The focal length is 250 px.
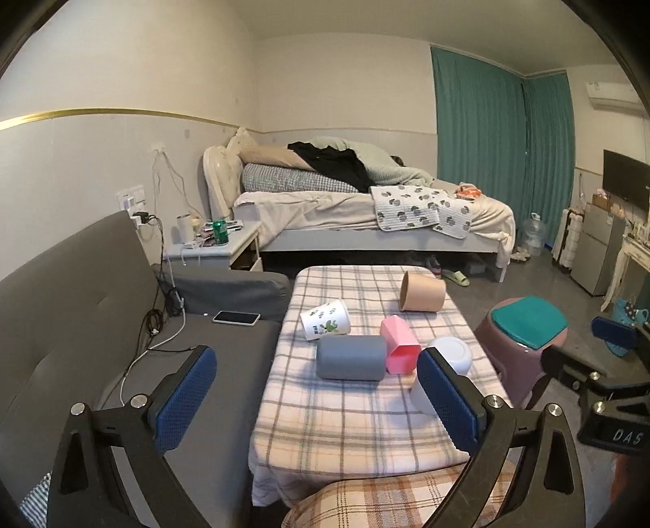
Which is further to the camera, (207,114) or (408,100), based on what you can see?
(408,100)

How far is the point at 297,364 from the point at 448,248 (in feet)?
4.784

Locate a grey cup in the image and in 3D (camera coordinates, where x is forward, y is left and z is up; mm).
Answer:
(352,357), at (345, -53, -113)

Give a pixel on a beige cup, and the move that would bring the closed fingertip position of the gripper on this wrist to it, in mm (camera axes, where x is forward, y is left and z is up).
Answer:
(423,292), offset (356, -224, 7)

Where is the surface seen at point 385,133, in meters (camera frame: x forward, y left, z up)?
(2.472, -0.815, 1.679)

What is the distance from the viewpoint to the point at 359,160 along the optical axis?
5.680 ft

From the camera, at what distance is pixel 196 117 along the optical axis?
1203 mm

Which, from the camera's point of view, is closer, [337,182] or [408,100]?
[337,182]

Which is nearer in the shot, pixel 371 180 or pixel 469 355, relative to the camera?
pixel 469 355

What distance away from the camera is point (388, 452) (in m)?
0.253

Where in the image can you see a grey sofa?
[101, 325]

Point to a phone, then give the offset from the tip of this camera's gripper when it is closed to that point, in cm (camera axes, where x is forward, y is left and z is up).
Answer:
[235,317], offset (72.9, 28.4, -10.2)

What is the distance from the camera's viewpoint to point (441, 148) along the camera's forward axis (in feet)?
8.153

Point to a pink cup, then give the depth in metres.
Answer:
(399, 343), 0.356 metres

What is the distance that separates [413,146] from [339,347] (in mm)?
2946

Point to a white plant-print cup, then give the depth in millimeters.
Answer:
(326, 320), 439 millimeters

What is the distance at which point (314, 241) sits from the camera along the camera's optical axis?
1539 millimetres

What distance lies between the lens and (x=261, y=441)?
0.278 metres

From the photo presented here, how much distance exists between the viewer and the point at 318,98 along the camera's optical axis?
7.695 feet

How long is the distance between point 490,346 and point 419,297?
0.286 metres

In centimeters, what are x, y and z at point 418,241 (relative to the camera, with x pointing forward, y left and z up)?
(149.1, -65.5, 23.8)

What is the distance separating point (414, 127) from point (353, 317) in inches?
112.66

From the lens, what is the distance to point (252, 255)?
146.9cm
